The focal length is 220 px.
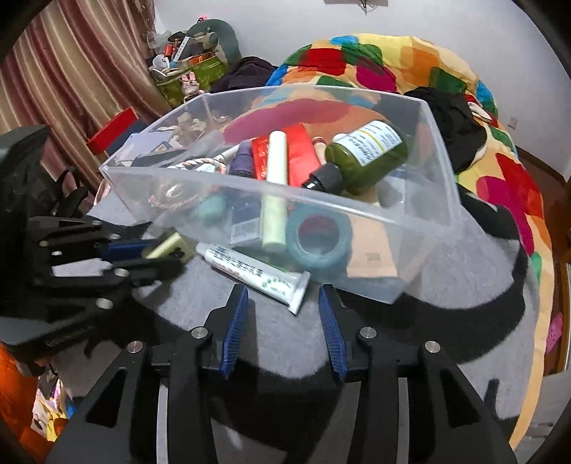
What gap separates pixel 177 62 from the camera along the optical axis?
1.184 metres

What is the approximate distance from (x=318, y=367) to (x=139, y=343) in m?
0.088

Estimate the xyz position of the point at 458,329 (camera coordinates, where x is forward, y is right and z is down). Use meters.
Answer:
(0.095, 0.111, 0.058)

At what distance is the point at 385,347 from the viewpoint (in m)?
0.066

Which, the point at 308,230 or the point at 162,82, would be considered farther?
the point at 162,82

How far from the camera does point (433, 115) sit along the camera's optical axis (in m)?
0.375

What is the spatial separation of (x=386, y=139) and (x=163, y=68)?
2.038 meters

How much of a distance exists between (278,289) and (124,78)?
1.981 meters

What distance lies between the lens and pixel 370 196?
152mm

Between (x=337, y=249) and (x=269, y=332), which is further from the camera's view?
(x=269, y=332)

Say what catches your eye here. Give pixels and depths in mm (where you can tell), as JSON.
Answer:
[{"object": "green bottle", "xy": [364, 157], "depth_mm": 126}, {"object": "bin", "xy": [410, 221], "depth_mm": 64}, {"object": "white ointment tube", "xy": [257, 273], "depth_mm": 129}, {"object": "grey cloth", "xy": [446, 321], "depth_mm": 100}, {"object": "patchwork quilt", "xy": [410, 61]}]

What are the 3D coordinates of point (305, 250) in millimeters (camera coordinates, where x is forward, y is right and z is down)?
(107, 12, 7)

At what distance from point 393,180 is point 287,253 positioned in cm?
13.3

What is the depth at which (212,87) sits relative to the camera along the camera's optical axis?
0.801 metres

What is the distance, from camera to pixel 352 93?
6.41 inches

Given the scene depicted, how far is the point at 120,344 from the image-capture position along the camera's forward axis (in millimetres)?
120

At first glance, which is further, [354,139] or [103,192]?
[103,192]

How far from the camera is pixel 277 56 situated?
4.215 ft
